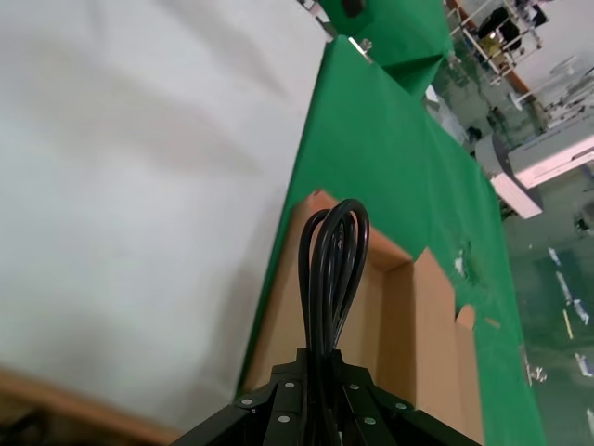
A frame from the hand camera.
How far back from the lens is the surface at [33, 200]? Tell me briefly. From where the picture was taken, the surface at [33, 200] is about 27 cm away.
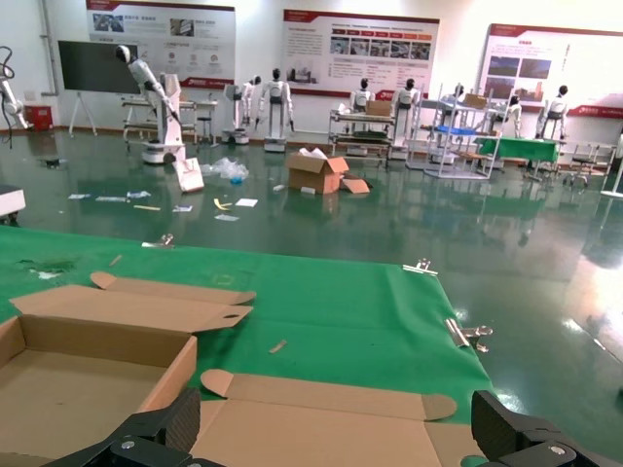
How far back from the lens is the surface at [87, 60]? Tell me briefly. From where the picture was taken, the surface at [87, 60] is about 441 cm away.
